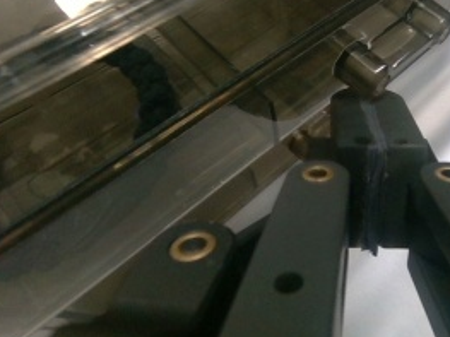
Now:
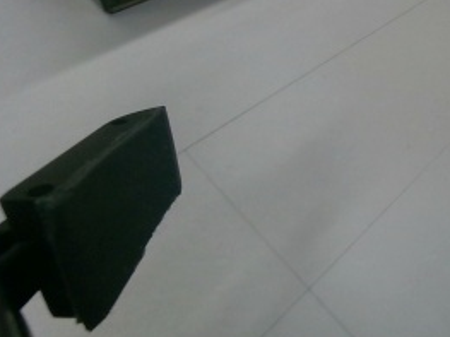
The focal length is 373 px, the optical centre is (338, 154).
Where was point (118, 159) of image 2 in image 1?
on the gripper
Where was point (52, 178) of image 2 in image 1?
on the gripper
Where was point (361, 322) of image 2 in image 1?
out of view
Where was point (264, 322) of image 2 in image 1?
out of view
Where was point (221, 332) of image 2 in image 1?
out of view
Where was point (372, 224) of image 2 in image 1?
out of view
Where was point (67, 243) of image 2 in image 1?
on the gripper
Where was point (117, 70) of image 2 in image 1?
out of view
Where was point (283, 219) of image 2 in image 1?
out of view
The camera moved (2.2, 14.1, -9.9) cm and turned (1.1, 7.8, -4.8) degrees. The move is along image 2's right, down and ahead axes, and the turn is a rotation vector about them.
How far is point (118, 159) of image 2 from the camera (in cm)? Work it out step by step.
Same point in image 1: it moves with the camera, so can't triangulate
Estimated depth ≈ 6.8 cm
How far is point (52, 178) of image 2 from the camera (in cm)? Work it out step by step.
Same point in image 1: it moves with the camera, so can't triangulate
Estimated depth ≈ 5.9 cm
